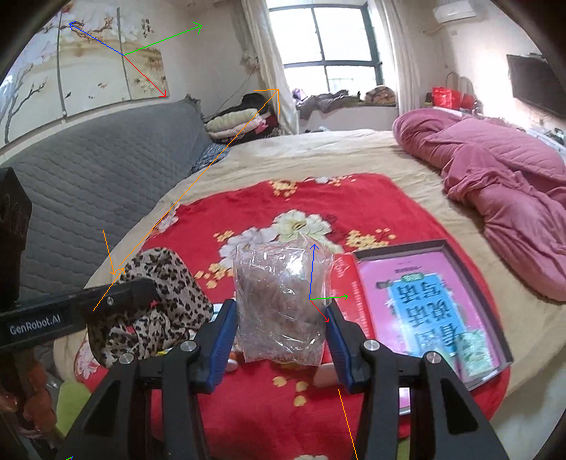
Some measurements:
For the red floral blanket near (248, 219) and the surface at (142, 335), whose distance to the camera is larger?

The red floral blanket near (248, 219)

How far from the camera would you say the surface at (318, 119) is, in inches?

98.0 inches

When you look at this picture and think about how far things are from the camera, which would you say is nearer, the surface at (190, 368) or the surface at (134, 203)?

The surface at (190, 368)

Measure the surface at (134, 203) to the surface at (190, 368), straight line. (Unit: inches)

41.4 inches

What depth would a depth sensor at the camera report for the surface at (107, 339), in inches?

3.9 inches

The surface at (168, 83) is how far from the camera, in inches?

53.2 inches

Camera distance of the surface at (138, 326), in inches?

4.7 inches

